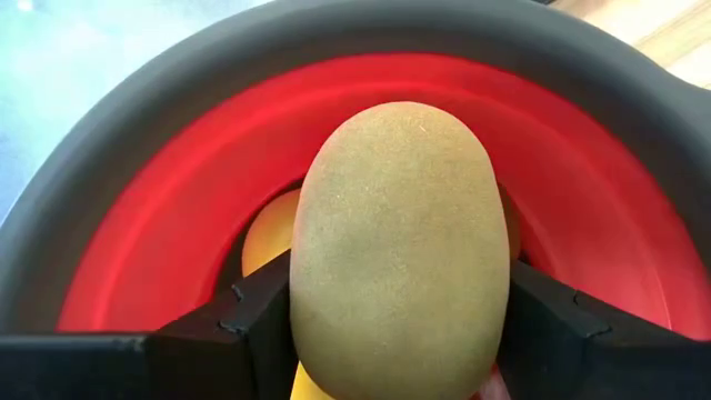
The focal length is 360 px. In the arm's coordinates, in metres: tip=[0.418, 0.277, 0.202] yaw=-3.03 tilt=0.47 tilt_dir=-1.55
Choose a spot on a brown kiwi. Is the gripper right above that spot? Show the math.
Brown kiwi: pixel (389, 223)
Going straight down, the gripper lands at: (391, 266)
Offset right in the picture: about -0.006 m
Offset up in the picture: about 0.010 m
Picture right, in the arm's axes = (cos(yaw), sin(yaw)) = (cos(-3.03), sin(-3.03)) = (-0.994, -0.111)
Picture up, in the arm's axes = (-sin(yaw), cos(yaw)) = (0.111, -0.994)
Move = offset right * picture right + offset up * picture up = -0.006 * (-0.994, -0.111) + 0.010 * (0.111, -0.994) = (0.007, -0.009) m
Goal = tip + move = (0.418, 0.277) + (0.007, -0.009) = (0.425, 0.268) m
Length of the move = sqrt(0.007^2 + (-0.009)^2) = 0.011 m
Lined up (within 0.02 m)? 0.011 < 0.02, so yes
